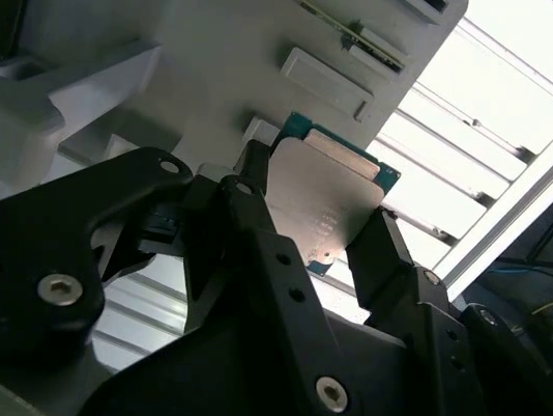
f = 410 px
the cpu located at (322, 200) distance from lens	5.6 inches
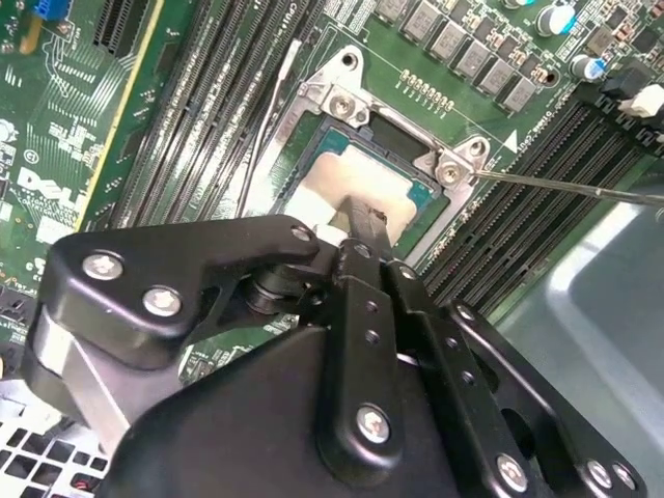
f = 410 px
the spot at (294, 256) distance from lens	4.1 inches
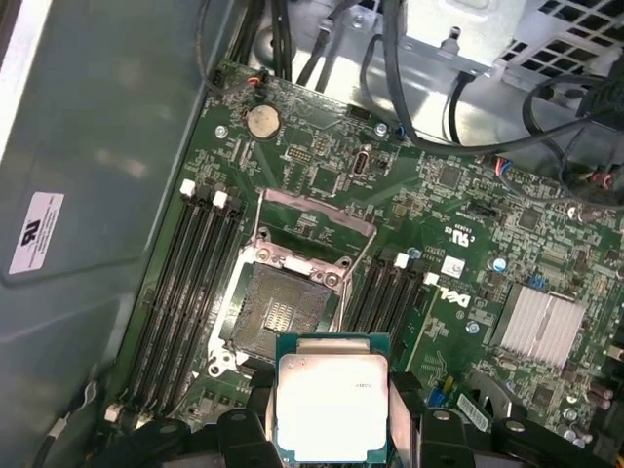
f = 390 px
the finned heatsink located at (541, 327) distance from lens	9.5 inches
